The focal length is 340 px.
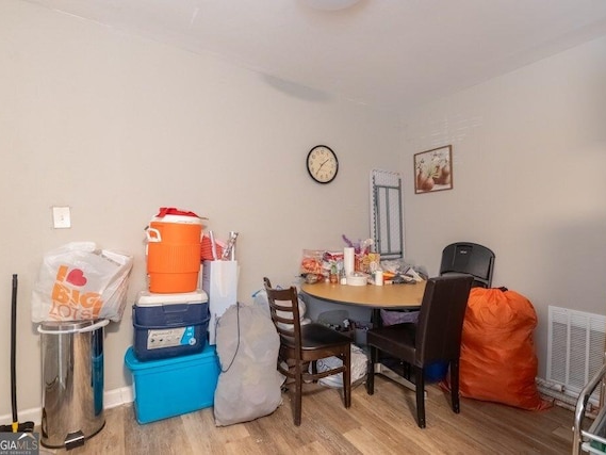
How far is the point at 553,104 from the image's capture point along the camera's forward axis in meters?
2.28

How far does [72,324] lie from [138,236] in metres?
0.64

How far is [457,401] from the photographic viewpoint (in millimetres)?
2050

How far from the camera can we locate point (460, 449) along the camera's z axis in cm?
173

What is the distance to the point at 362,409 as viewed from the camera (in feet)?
6.95

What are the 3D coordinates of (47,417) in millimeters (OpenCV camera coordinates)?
(-1335, 992, 1792)

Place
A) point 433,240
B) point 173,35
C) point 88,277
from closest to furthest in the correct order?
point 88,277
point 173,35
point 433,240

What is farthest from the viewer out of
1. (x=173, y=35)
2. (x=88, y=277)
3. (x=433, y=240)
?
(x=433, y=240)

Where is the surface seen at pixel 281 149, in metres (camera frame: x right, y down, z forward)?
(-0.17, -0.65, 2.79)

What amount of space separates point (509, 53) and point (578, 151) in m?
0.82

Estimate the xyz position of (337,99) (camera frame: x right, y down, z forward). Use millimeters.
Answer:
(318, -1181, 3088)

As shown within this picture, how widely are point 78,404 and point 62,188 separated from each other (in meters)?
1.22

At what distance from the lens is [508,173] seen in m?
2.54

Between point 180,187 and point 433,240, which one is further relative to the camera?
point 433,240

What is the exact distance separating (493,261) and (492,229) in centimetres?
26

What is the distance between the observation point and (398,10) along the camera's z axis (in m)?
1.87

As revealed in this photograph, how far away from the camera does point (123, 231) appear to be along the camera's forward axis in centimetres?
220

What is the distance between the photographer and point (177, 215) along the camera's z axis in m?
2.04

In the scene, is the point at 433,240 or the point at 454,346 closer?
the point at 454,346

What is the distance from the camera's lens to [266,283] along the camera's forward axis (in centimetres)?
229

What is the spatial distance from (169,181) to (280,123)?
1.02 metres

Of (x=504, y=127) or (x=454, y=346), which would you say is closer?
(x=454, y=346)

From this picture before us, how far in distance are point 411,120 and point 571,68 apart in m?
1.36
